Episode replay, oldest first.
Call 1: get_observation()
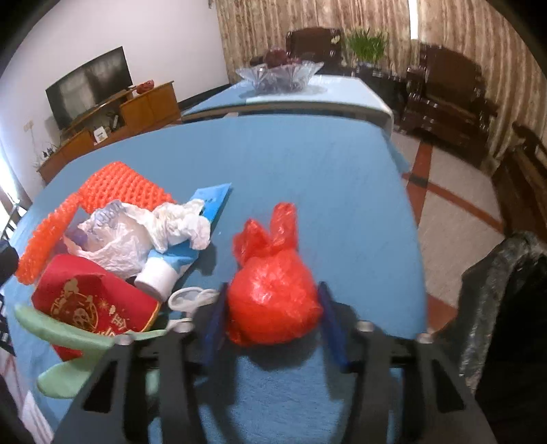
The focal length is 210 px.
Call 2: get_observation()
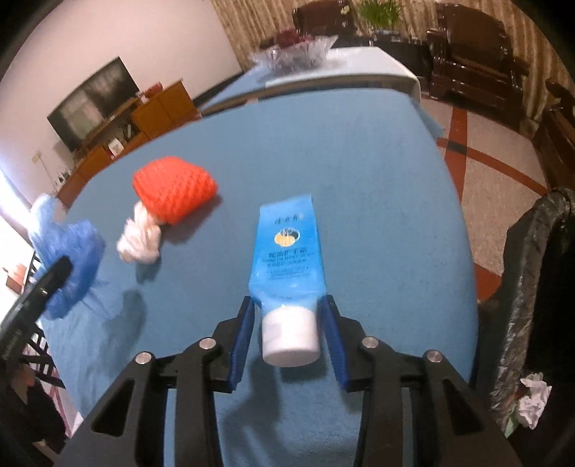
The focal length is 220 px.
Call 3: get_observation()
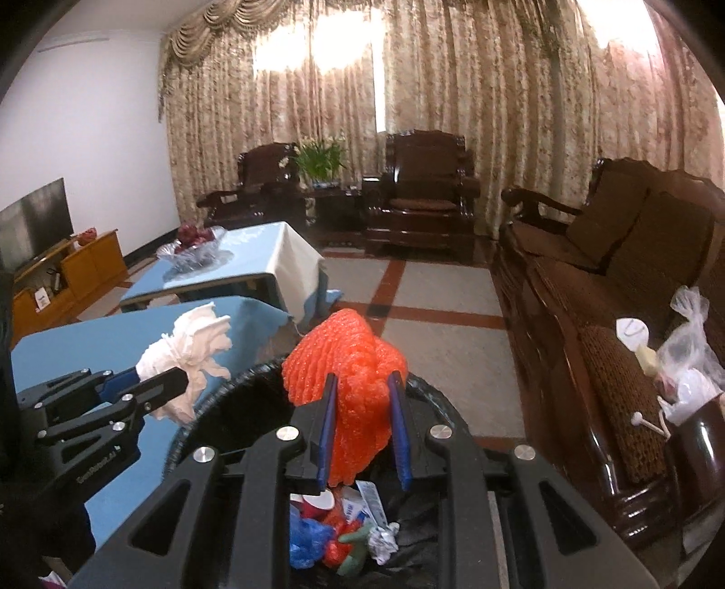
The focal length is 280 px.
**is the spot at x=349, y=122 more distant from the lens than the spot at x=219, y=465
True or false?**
true

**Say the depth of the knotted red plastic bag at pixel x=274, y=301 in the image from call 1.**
92 mm

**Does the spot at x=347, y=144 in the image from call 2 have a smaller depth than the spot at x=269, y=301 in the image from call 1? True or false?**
false

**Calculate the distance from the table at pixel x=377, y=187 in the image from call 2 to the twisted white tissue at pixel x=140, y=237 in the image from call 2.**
222 mm

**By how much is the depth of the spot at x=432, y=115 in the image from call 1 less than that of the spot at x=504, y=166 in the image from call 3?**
955 mm

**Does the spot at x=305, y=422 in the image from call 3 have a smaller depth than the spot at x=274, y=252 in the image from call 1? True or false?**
true

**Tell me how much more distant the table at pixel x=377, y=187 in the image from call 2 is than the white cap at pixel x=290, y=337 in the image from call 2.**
76 mm

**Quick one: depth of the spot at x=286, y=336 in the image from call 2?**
92 mm

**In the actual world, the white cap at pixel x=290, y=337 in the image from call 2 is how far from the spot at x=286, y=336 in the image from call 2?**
2 mm

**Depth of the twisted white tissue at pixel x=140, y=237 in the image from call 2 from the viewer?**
180 mm

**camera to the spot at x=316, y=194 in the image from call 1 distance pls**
194 mm

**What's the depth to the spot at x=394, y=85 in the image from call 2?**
353 mm

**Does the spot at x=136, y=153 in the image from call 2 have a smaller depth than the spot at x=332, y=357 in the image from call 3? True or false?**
false

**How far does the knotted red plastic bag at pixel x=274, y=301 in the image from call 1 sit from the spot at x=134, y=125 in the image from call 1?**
2900 mm

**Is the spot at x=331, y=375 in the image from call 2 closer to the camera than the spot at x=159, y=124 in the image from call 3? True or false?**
true

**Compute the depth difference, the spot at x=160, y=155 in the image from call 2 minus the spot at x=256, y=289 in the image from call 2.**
263 mm

